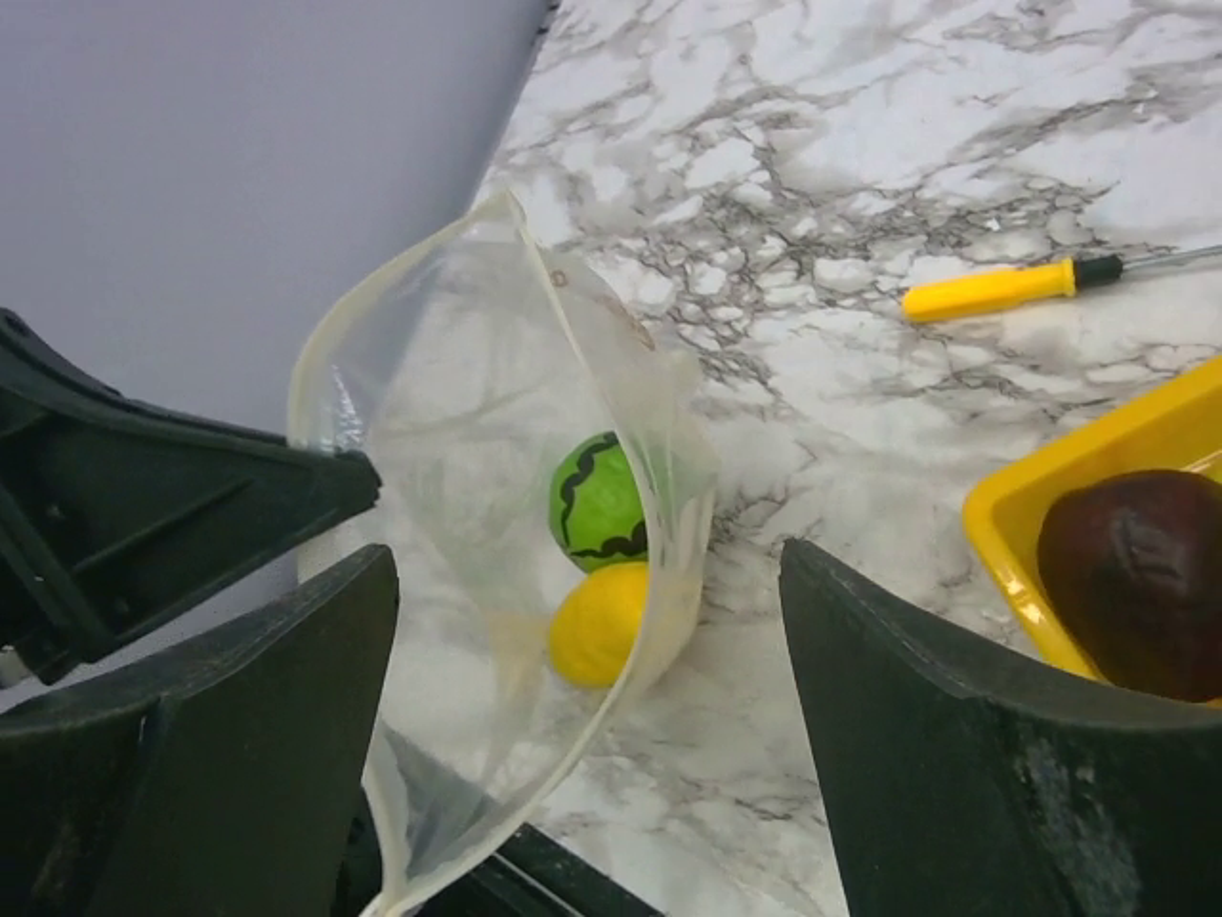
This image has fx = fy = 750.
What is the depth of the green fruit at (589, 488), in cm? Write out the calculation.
Real size ≈ 6.5 cm
Edge pixels: (579, 445), (607, 564)
Apparent size = √((607 − 579)² + (564 − 445)²) = 122 px
Depth = focal length × real size ÷ apparent size = 750 × 6.5 ÷ 122 = 40.0 cm
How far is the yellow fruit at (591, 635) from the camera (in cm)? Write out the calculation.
Real size ≈ 6.3 cm
Edge pixels: (575, 684), (615, 565)
Apparent size = √((615 − 575)² + (684 − 565)²) = 126 px
Depth = focal length × real size ÷ apparent size = 750 × 6.3 ÷ 126 = 37.5 cm
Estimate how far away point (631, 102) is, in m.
0.617
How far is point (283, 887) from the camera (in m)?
0.096
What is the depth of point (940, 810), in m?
0.076
